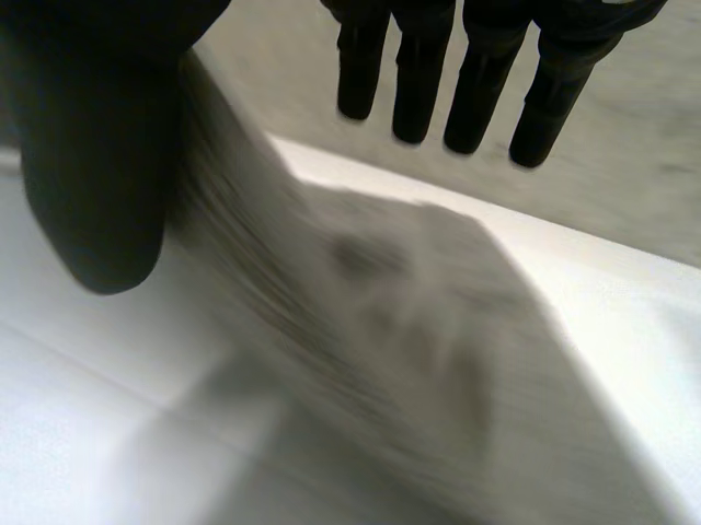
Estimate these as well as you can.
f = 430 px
Q: Tell me how far into the scene the spot at pixel (520, 247) sits, measured from the camera.
A: roughly 43.7 cm
Q: Which would the camera see as farther away: the spot at pixel (71, 438) or the spot at pixel (481, 172)?
A: the spot at pixel (481, 172)
Q: Which is more close to camera, the spot at pixel (686, 342) or the spot at pixel (469, 183)?
A: the spot at pixel (686, 342)
Q: What's the distance between the spot at pixel (523, 209) and the spot at pixel (574, 159)?
A: roughly 9.1 cm
Q: Tell me the distance from the viewpoint to the spot at pixel (523, 209).
A: roughly 60.7 cm
